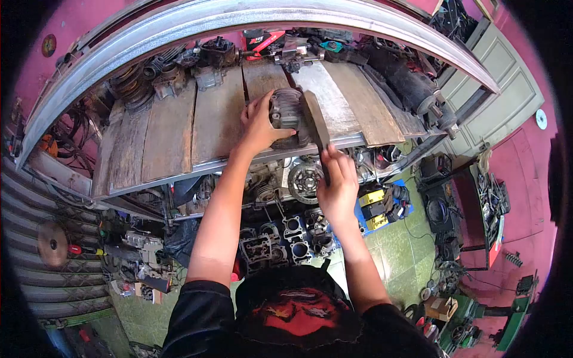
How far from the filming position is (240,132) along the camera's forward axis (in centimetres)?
49.0

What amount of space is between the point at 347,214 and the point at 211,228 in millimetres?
260

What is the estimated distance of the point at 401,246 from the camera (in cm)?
143.5

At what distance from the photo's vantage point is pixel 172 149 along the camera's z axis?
0.46 metres

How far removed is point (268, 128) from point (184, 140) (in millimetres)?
257

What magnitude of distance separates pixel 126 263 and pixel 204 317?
5.733 feet

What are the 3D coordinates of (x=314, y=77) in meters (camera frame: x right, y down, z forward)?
(0.121, -0.379, 0.599)

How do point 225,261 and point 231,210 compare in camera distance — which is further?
point 231,210

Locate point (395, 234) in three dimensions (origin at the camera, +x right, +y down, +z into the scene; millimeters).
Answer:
(1110, 529, 1491)

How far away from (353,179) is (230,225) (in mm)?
254

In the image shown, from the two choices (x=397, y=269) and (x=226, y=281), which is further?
(x=397, y=269)

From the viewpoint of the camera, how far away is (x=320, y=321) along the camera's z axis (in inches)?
10.29

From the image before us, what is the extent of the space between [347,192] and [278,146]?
0.24 metres

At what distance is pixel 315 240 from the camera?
2.991 ft

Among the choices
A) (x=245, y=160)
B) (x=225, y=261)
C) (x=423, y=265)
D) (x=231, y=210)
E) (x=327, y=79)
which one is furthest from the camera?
(x=423, y=265)

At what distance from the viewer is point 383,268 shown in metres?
1.38

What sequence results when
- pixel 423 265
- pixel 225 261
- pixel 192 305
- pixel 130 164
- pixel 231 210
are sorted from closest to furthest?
pixel 192 305
pixel 225 261
pixel 231 210
pixel 130 164
pixel 423 265

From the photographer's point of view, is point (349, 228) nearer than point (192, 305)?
No

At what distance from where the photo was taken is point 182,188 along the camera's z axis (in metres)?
0.80

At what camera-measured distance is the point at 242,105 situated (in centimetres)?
53.8

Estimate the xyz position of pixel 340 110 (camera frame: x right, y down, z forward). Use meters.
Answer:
(0.188, -0.220, 0.538)

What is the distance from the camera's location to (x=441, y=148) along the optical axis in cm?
141.8

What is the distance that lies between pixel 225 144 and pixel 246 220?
4.174ft
